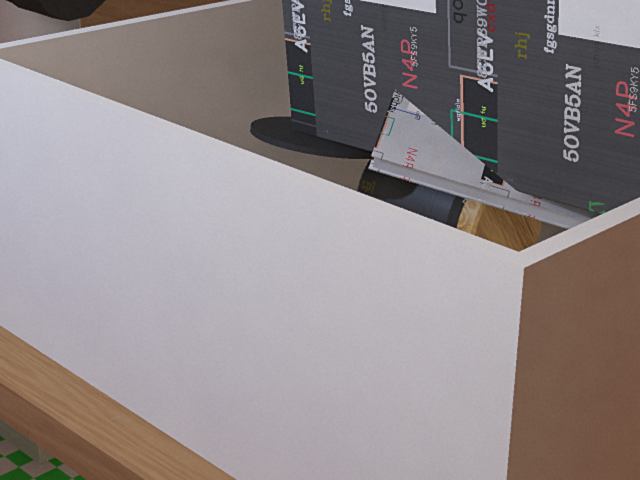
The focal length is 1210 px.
Depth reading at the surface at (588, 208)? Measure in centimetres.
Answer: The depth is 65.4cm.
How far into the scene is the surface at (70, 403), counting from the camera? Measure in centimetres.
Answer: Its depth is about 66.4cm.
Does the surface at (142, 4) or the surface at (395, 200) sit farther from the camera?
Answer: The surface at (142, 4) is farther.
Seen from the camera, which is farther off, the surface at (446, 298) or the surface at (396, 47)?
Answer: The surface at (396, 47) is the farther one.
camera to the surface at (139, 195) distance pls
Measure in centimetres.
Answer: Its depth is about 59.2cm.
